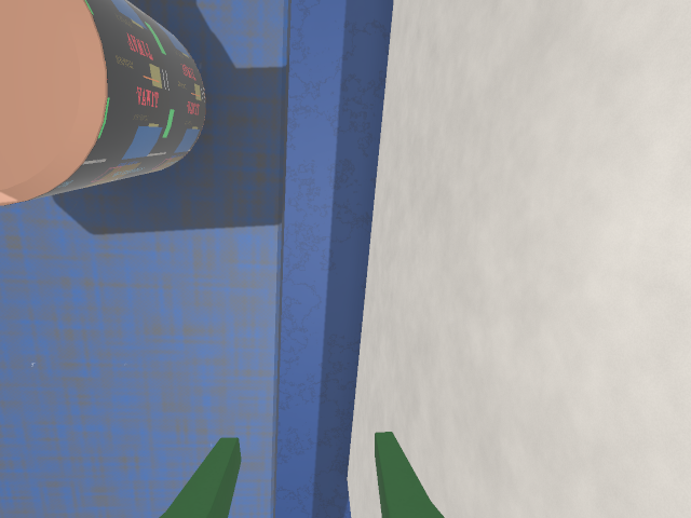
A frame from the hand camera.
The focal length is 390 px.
Say which is nearer to the lens: the point at column 539, row 57 or the can at column 90, row 96.
The can at column 90, row 96.

Which sits further from the lens, the point at column 651, row 146 or the point at column 211, row 436?
The point at column 211, row 436.

Find the real distance, not the image one, between the point at column 288, row 346 and the can at column 90, row 96. (in cm)
99.1 cm.

The point at column 637, row 99 vs the point at column 288, row 346: is the first one farther from the camera? (Y/N)
N.

Is the point at column 216, row 178 farther from the camera than the point at column 73, row 438, or is it the other way around?
The point at column 73, row 438.

how far apart the point at column 637, row 99 and the point at column 539, row 57
(in cm)
10.9 cm.

